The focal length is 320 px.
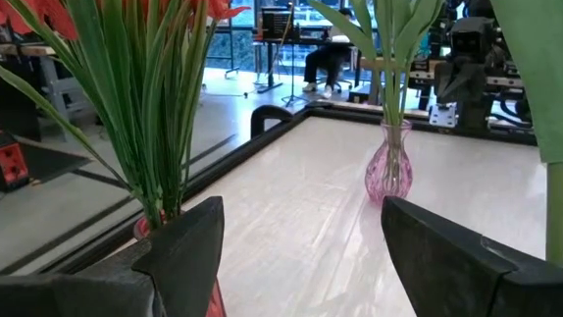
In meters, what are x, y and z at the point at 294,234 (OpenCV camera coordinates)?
(0.015, 0.087, 0.366)

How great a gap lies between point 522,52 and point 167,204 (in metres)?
0.187

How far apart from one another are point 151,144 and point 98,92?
0.139 feet

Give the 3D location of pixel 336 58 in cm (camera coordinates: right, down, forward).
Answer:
(72.6, -131.6, 418.5)

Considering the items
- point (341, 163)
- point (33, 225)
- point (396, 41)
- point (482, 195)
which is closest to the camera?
point (396, 41)

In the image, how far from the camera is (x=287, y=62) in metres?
4.588

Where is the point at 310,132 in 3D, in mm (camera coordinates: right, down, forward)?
(62, -55, 688)

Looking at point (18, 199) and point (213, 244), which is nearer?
point (213, 244)

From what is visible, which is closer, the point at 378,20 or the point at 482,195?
the point at 378,20

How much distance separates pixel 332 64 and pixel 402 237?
4386 millimetres

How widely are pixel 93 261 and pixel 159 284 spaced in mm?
313

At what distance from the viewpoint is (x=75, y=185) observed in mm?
2159

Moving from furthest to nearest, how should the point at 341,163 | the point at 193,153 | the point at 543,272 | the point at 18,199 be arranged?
the point at 193,153 > the point at 18,199 > the point at 341,163 > the point at 543,272

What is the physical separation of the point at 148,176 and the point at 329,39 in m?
4.183

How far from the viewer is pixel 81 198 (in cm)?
201.5

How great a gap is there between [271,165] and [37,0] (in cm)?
43.8

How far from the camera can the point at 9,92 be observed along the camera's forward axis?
9.480ft

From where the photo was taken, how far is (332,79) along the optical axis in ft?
14.111

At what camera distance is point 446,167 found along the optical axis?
530mm

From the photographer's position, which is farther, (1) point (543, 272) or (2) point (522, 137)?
(2) point (522, 137)

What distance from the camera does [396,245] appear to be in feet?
0.314

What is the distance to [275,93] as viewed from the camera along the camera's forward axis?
14.418 feet

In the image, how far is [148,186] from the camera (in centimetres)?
17.8
